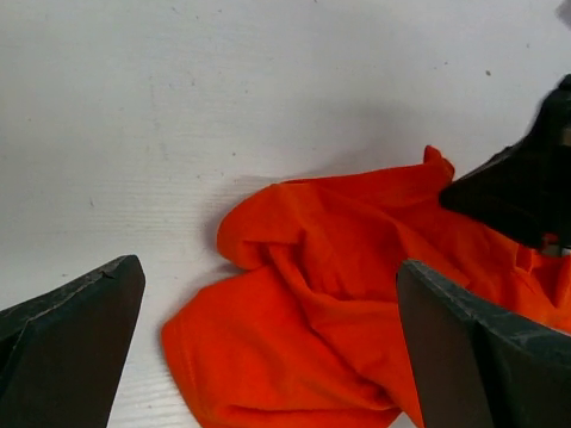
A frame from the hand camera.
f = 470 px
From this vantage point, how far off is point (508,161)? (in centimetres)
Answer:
30.4 cm
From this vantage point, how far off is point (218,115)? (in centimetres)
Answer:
37.0 cm
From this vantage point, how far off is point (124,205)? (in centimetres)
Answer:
33.5 cm
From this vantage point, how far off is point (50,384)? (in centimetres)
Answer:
9.4 cm
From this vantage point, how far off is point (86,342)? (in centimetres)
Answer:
11.0 cm
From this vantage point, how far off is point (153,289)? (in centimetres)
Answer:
33.6 cm
